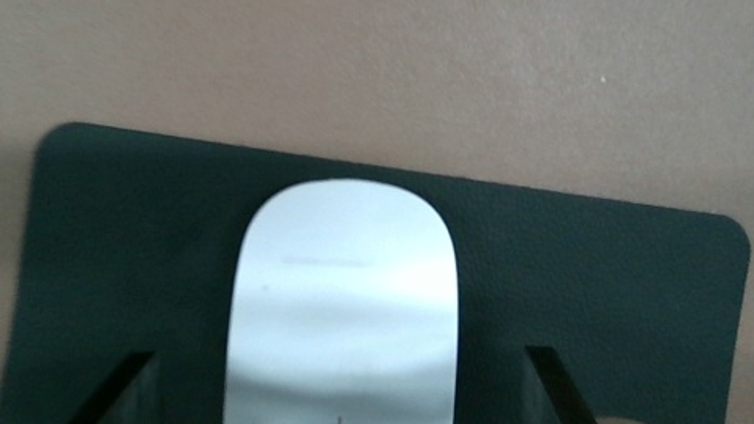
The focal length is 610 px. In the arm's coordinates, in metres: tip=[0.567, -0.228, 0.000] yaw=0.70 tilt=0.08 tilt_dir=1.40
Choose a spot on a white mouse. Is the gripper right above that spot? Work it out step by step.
White mouse: at (338, 327)
Going straight down, the gripper lands at: (345, 360)
Offset right in the picture ≈ -0.002 m
Offset up in the picture ≈ 0.011 m
Picture right, in the arm's axes = (cos(yaw), sin(yaw)) = (cos(0.70), sin(0.70)) = (0.765, 0.644)
Picture up, in the arm's axes = (-sin(yaw), cos(yaw)) = (-0.644, 0.765)
Move = offset right · picture right + offset up · picture up = -0.002 · (0.765, 0.644) + 0.011 · (-0.644, 0.765) = (-0.009, 0.007) m
Target = tip + move = (0.567, -0.228) + (-0.009, 0.007) = (0.558, -0.221) m
Length of the move = √((-0.009)² + 0.007²) = 0.011 m
Lined up (within 0.02 m)? 0.011 < 0.02, so yes
